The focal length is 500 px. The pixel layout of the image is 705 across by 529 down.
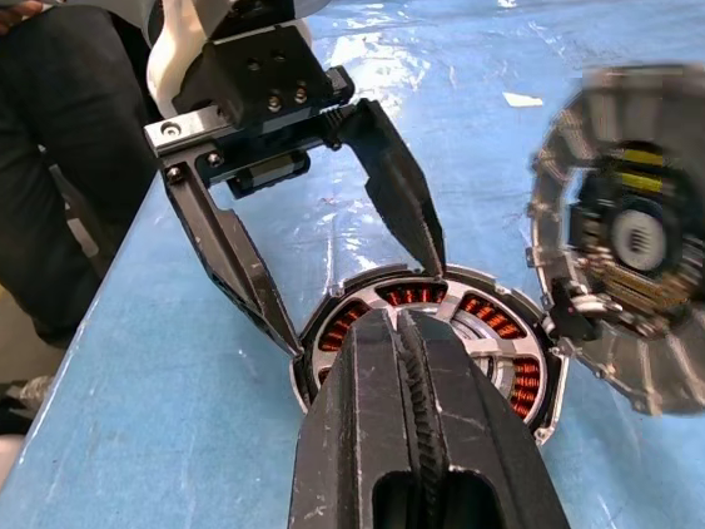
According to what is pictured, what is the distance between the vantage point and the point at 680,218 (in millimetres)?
114

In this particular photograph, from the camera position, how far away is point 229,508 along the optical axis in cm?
17.1

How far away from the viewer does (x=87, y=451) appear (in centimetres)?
19.3

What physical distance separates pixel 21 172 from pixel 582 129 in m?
0.894

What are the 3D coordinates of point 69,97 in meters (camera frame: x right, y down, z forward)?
(-0.422, -0.249, 0.721)

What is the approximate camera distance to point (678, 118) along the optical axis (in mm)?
107

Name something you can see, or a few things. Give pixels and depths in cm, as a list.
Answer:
- radial-segmented lid [631, 233]: 12.9 cm

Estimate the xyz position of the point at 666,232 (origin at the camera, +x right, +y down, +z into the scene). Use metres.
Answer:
(0.075, -0.007, 0.118)

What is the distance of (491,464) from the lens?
0.060 m

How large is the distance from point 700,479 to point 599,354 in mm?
64

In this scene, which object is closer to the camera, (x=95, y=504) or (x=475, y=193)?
(x=95, y=504)

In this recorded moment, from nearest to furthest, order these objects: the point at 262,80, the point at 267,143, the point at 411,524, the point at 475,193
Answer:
the point at 411,524 < the point at 262,80 < the point at 267,143 < the point at 475,193

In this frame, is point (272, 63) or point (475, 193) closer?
point (272, 63)

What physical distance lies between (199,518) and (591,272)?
0.505ft

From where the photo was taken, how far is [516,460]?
0.062 m

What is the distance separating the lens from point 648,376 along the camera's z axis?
0.127 metres

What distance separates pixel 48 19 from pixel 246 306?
713 millimetres

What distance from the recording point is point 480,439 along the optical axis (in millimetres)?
63
